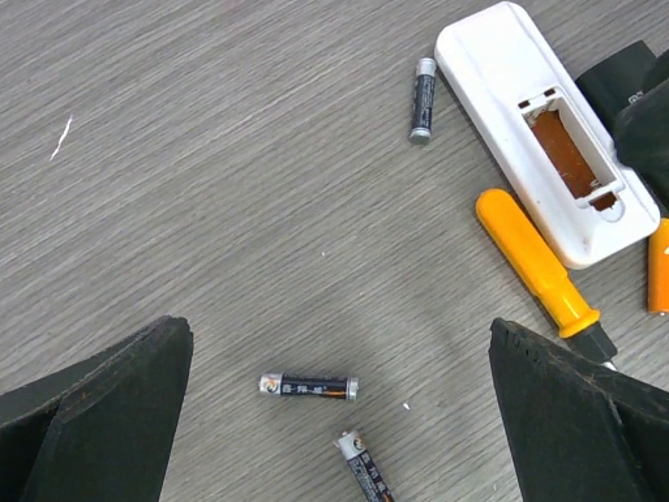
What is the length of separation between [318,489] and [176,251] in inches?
4.92

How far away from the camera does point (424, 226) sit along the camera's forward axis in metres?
0.239

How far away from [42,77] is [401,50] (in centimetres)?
18.6

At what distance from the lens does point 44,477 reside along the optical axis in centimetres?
7.7

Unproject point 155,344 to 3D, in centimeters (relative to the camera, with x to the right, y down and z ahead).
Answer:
(-4.2, 2.2, 12.2)

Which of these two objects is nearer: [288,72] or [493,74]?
[493,74]

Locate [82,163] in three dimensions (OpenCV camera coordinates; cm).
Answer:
(-12.4, -4.3, 25.8)

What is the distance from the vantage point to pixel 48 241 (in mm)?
248

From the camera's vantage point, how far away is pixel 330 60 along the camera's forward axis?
264mm

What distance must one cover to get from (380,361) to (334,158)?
99 millimetres

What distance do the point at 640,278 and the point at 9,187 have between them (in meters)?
0.304

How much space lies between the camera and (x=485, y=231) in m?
0.237

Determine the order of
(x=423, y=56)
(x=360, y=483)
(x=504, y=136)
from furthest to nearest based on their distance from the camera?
(x=423, y=56) → (x=504, y=136) → (x=360, y=483)

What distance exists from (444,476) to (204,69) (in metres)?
0.226

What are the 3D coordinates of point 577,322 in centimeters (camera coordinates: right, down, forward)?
(10.1, 3.0, 20.8)

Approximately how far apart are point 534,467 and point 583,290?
0.448 ft

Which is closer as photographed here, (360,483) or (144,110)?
(360,483)

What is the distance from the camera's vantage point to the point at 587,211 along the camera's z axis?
0.215 meters

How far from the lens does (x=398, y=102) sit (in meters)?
0.256

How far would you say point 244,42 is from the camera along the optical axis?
0.885 feet

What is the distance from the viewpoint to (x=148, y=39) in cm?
27.4

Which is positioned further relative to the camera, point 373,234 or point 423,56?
point 423,56

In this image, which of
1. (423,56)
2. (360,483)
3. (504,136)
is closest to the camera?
(360,483)
